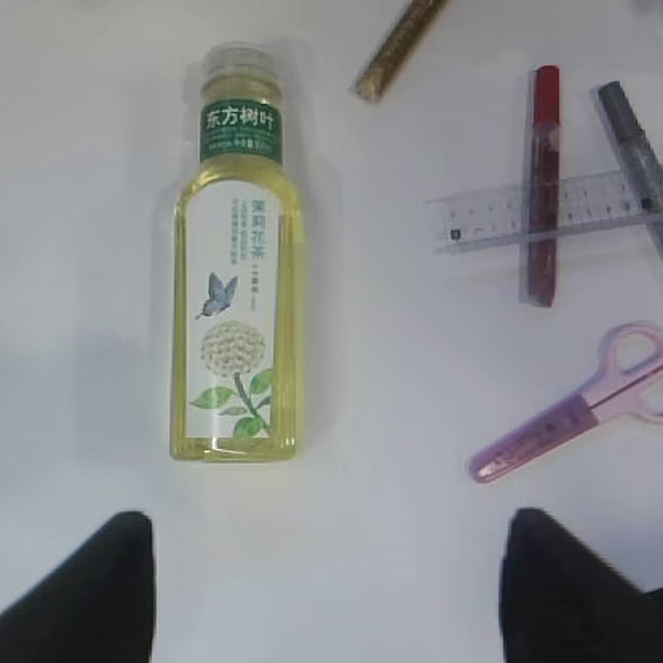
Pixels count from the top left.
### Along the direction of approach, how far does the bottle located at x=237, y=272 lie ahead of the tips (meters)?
I'd say 0.244 m.

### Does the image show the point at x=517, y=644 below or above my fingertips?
In the image, the point at x=517, y=644 is below the fingertips.

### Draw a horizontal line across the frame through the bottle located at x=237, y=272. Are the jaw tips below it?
Yes.

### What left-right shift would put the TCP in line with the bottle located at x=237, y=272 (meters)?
It comes to 0.038 m left.

